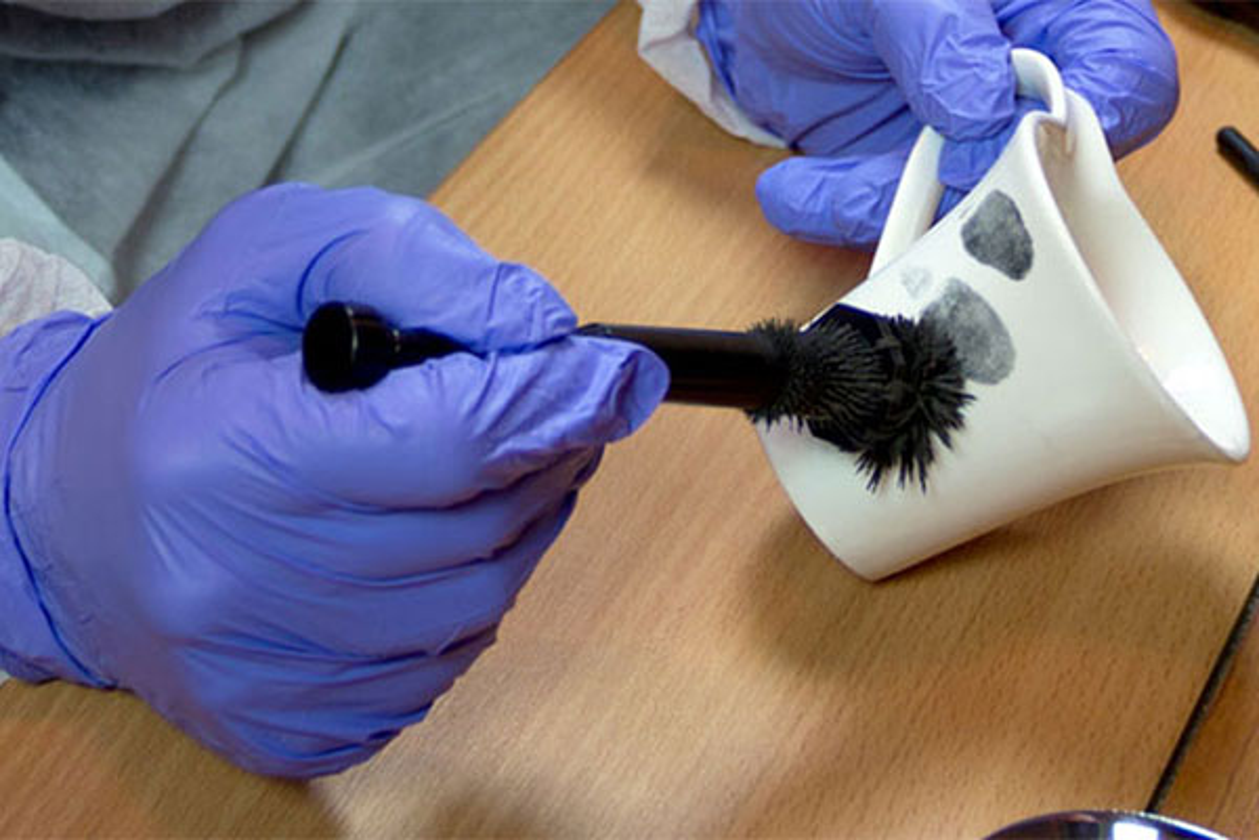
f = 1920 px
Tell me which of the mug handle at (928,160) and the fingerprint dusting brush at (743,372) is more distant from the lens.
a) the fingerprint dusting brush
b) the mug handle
b

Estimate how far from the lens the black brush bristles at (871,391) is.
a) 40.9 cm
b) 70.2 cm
a

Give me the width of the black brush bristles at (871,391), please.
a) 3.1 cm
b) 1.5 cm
a

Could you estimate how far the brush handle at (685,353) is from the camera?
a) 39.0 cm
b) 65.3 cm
a

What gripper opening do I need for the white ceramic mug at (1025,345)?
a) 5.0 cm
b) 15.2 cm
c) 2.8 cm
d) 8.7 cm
d

